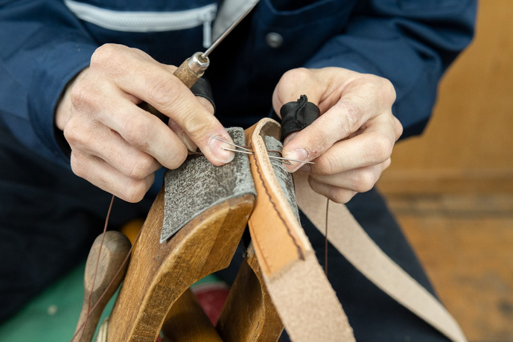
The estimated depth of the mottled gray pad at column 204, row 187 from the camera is 18 in.
